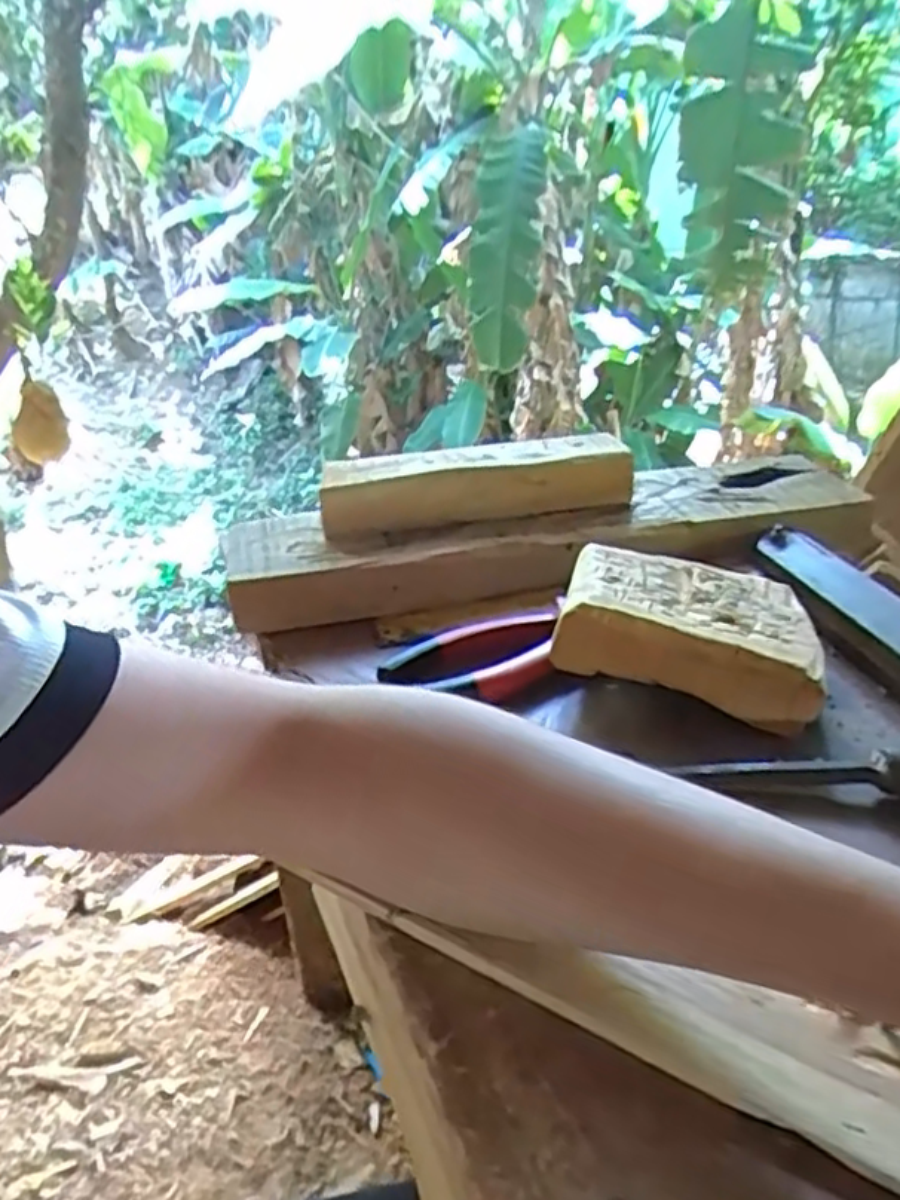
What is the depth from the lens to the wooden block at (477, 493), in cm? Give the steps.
Opposite edges: (319, 503), (634, 469)
Real size parallel to the image plane: about 22.4 cm
Size in pixels = sqrt((634 - 319)^2 + (503 - 469)^2) = 317 px
Focal length: about 880 px
Distance = focal length * real size / size in pixels = 880 * 22.4 / 317 = 62.2 cm
